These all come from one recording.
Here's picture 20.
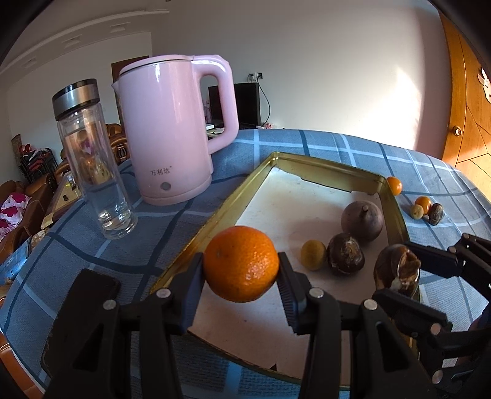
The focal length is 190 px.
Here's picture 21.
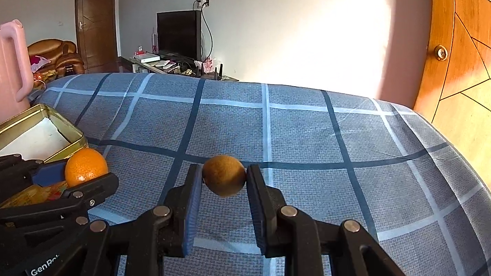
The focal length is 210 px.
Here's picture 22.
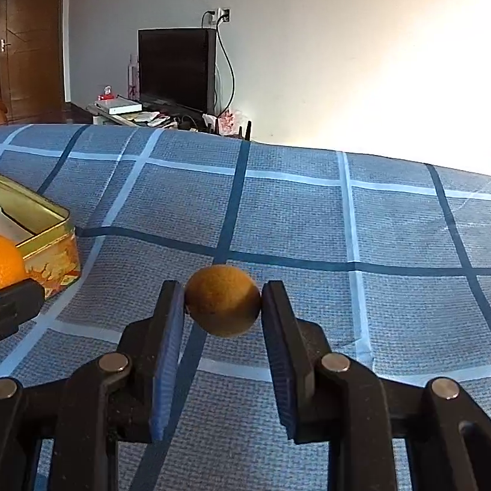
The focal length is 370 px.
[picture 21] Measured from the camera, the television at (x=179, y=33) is 183.5 centimeters away.
